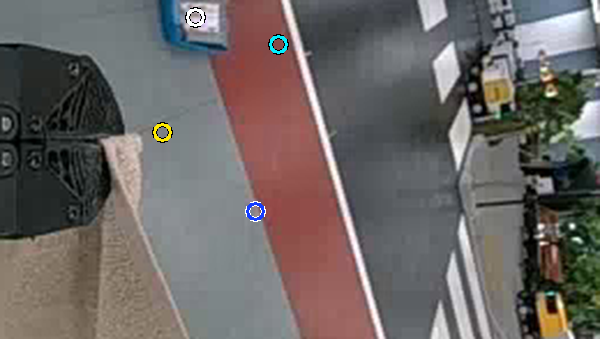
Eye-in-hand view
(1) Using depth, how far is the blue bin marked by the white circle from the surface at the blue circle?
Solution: My estimate is 0.87 m.
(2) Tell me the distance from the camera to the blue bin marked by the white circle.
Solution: Roughly 1.84 m.
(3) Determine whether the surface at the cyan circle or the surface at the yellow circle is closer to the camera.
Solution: I'd say the surface at the yellow circle.
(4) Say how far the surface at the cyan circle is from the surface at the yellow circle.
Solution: approx 1.08 m
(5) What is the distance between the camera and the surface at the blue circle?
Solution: 2.23 m.
